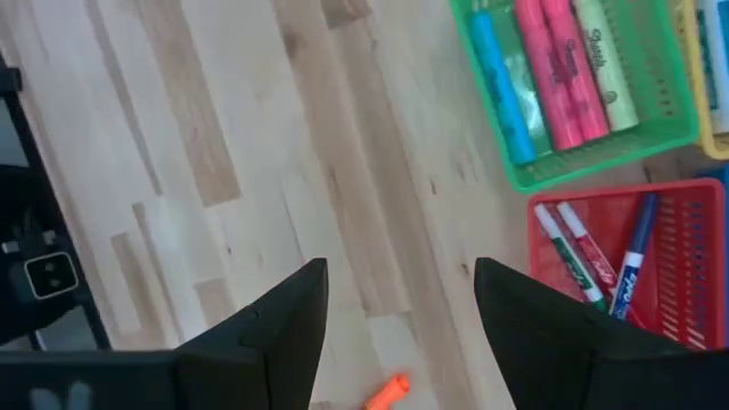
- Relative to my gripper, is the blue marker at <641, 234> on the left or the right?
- Right, as far as I can tell.
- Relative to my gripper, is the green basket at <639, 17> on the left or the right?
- Right, as far as I can tell.
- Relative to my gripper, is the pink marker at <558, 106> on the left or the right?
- Right, as far as I can tell.
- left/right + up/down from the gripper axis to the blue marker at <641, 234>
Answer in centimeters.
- The in-plane displacement from the gripper axis to the blue marker at <641, 234> amounts to 19.6 centimetres right and 6.0 centimetres down.
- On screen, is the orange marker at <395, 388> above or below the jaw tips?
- In the picture, the orange marker at <395, 388> is below the jaw tips.
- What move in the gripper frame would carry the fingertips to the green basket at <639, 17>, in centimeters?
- Move 16.6 centimetres right, 8.7 centimetres up and 16.9 centimetres forward.
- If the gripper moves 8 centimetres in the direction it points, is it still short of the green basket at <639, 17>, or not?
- Yes.
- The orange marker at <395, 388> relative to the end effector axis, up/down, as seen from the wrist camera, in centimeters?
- 22.5 centimetres down.
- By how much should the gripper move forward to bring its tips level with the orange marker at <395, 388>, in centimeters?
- Something like 16.8 centimetres.
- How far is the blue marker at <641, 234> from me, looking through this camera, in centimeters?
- Somewhere near 27.5 centimetres.
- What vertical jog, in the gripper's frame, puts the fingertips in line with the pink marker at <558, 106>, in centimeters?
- The pink marker at <558, 106> is 3.0 centimetres up.
